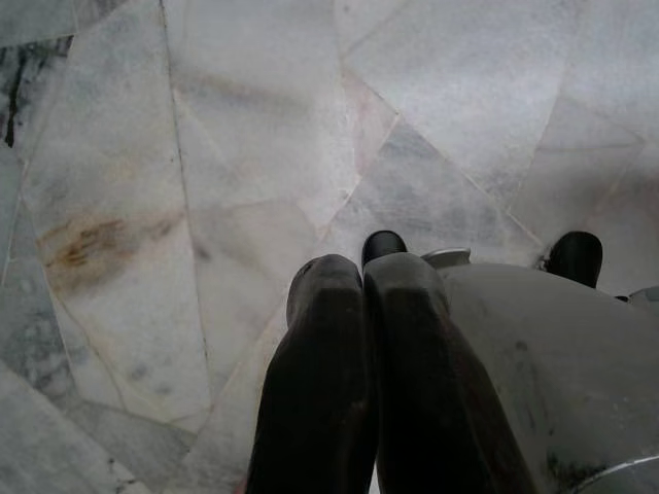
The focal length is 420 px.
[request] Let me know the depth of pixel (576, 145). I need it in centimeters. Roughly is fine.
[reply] ~58 centimeters
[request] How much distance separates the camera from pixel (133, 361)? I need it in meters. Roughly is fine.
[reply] ~0.66 meters
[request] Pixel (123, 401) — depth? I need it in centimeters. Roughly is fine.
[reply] ~67 centimeters
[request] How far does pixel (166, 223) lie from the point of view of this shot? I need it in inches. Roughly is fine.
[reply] ~25 inches
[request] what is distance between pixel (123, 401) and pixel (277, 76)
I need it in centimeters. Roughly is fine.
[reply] ~57 centimeters
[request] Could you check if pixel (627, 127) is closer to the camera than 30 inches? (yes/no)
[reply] yes
